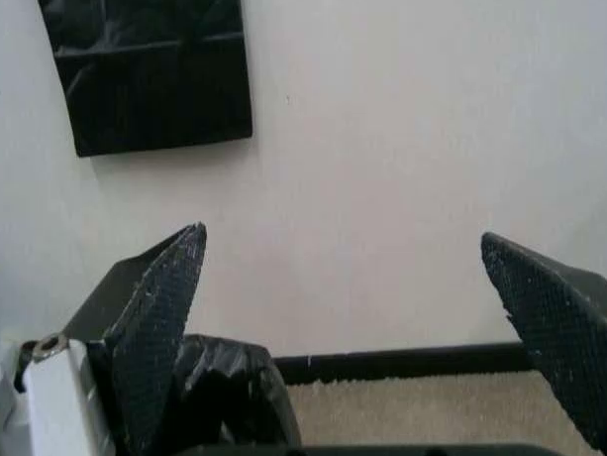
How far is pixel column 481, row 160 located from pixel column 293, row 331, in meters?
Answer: roughly 0.424 m
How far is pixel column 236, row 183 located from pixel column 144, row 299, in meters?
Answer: roughly 0.508 m
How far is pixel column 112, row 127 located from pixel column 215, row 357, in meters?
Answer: roughly 0.366 m
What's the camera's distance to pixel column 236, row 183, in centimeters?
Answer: It's about 57.6 cm away.
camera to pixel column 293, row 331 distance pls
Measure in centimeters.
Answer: Pixel column 293, row 331 sits about 66.5 cm away.
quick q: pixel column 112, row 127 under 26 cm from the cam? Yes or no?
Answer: No
